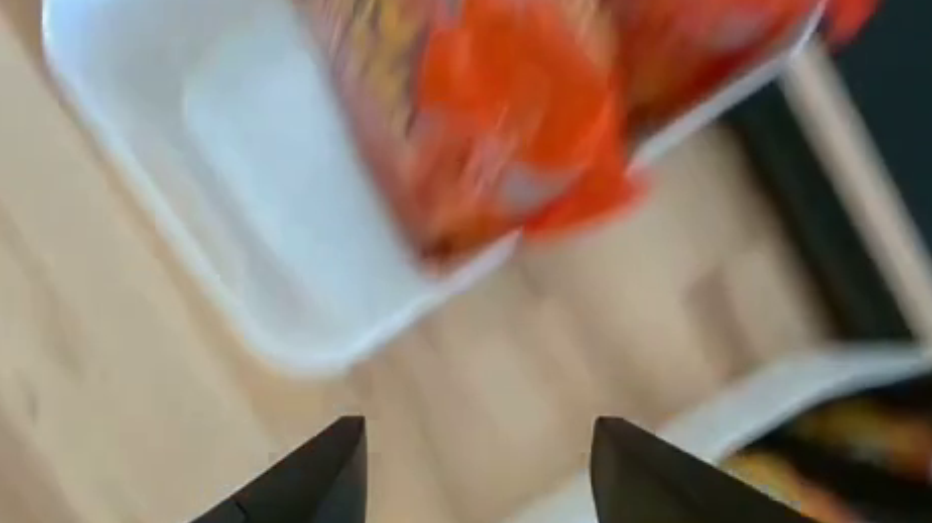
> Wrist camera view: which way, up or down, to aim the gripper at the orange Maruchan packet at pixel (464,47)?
up
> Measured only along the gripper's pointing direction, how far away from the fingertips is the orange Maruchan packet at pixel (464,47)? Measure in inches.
3.4 in
